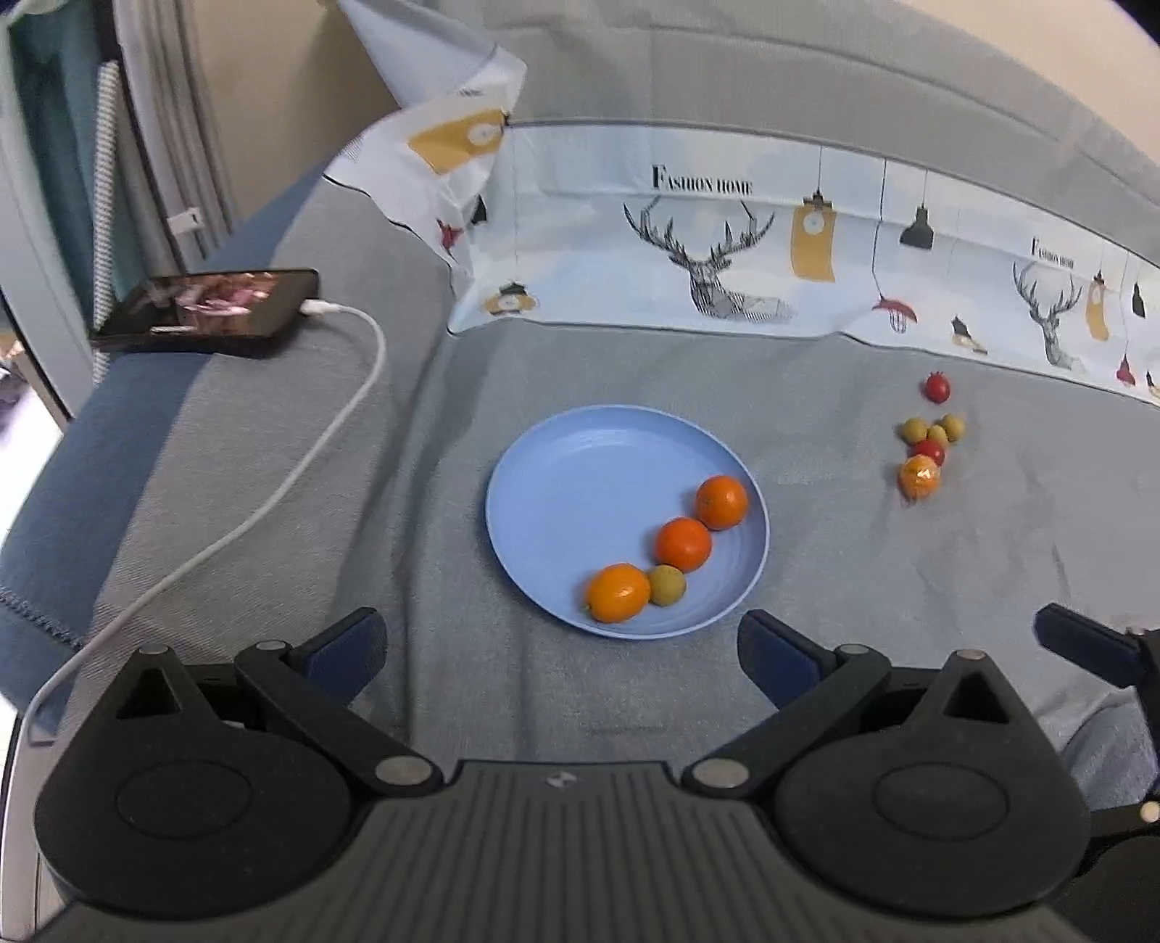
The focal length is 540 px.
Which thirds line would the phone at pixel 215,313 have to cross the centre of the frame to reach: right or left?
Right
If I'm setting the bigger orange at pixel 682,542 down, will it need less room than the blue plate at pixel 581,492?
Yes
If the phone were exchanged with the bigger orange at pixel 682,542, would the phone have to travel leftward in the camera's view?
No
